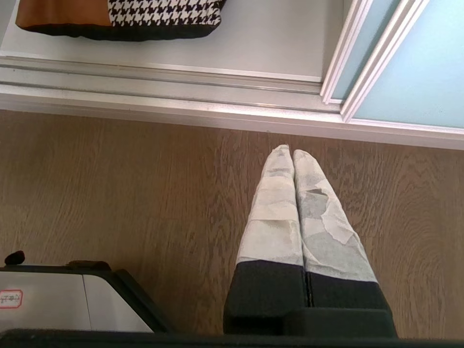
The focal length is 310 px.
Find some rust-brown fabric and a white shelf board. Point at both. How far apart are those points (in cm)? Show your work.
Rust-brown fabric: at (74, 16), depth ≈ 61.2 cm
White shelf board: at (271, 41), depth ≈ 68.9 cm
Gap in the image plane ≈ 39.5 cm
Depth gap = 68.9 − 61.2 = 7.7 cm
Total distance = √(gap in the image plane² + depth gap²) = √(39.5² + 7.7²) = 40.2 cm
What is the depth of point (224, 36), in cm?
69.1
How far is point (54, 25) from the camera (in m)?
0.623
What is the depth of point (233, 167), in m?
0.702
